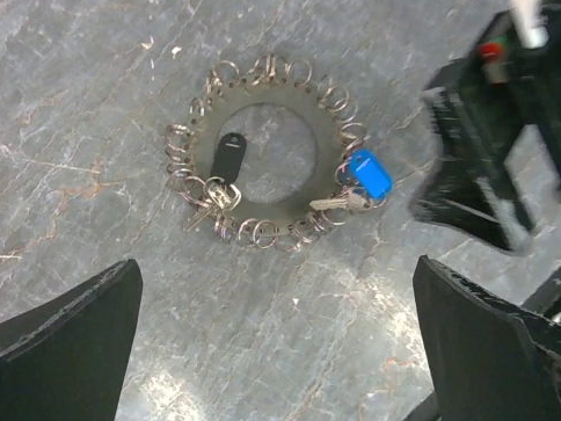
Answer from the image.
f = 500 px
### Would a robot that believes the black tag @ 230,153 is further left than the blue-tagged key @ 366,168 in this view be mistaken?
no

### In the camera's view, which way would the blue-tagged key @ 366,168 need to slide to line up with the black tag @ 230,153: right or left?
left

